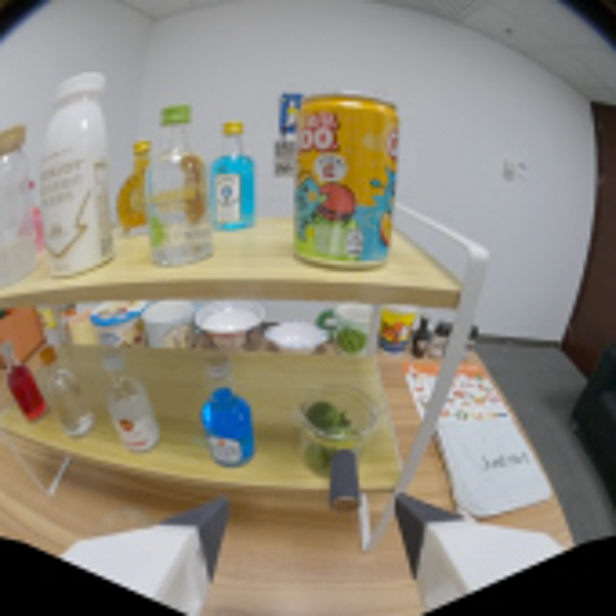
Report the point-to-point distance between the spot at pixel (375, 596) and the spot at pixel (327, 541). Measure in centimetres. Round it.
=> 10cm
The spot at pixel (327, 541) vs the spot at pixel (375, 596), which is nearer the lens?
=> the spot at pixel (375, 596)
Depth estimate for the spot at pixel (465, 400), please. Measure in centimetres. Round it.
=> 55cm
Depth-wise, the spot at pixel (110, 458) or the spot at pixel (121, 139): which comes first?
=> the spot at pixel (110, 458)
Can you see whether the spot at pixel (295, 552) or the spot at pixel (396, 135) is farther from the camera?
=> the spot at pixel (295, 552)
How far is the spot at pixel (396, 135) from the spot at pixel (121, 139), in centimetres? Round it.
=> 204cm
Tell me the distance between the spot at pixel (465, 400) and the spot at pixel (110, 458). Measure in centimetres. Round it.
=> 60cm
